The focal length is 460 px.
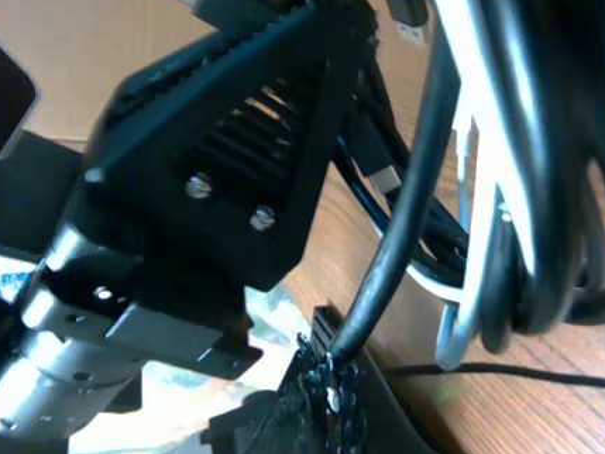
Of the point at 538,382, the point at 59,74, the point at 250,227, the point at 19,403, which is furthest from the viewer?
the point at 59,74

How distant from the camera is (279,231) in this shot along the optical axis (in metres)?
0.14

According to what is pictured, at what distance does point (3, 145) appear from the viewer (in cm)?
11.8

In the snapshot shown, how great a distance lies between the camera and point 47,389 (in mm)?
162

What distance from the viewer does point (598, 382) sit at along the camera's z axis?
0.24m

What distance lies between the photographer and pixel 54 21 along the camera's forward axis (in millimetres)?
699

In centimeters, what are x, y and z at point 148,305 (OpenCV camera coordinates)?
(-3.8, 1.9, 11.5)

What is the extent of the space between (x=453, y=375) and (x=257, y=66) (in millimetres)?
314

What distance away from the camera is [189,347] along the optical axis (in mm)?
124

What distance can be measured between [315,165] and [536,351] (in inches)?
8.84

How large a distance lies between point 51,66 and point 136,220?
2.421 ft

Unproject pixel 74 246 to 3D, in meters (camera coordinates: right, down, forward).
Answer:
(-0.052, 0.004, 0.105)

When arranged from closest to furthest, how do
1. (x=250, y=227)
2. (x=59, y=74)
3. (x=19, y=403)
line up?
(x=250, y=227) → (x=19, y=403) → (x=59, y=74)

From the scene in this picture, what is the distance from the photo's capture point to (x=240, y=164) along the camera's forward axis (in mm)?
122

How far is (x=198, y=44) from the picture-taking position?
12.3 centimetres

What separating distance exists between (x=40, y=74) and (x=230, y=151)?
74.5cm

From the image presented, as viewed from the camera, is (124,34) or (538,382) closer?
(538,382)

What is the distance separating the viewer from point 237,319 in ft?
0.44

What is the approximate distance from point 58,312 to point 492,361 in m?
0.29

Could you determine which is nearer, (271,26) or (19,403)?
(271,26)

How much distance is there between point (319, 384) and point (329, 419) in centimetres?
1.2

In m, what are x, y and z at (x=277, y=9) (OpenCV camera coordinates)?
(-0.006, -0.054, 0.113)

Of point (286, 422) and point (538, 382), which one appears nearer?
point (286, 422)
